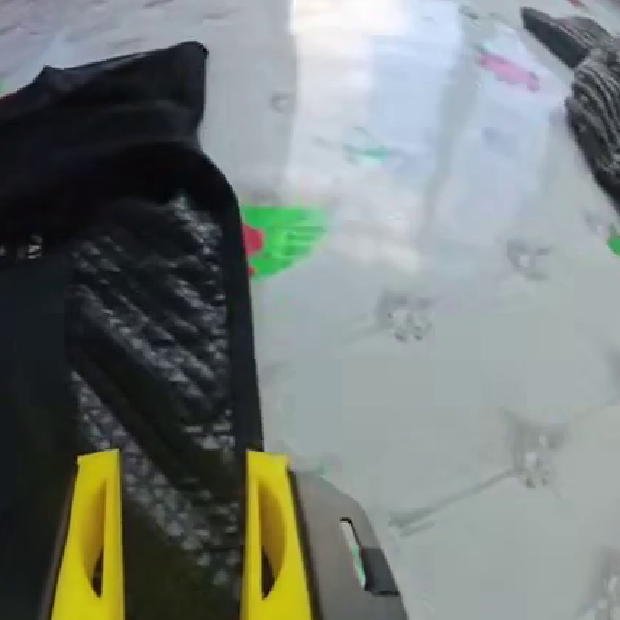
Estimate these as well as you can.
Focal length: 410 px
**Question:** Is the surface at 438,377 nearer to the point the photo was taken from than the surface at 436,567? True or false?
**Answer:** False.

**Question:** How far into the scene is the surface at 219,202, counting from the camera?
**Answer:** ~11.3 in.

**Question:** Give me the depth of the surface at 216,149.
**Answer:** ~13.4 in.

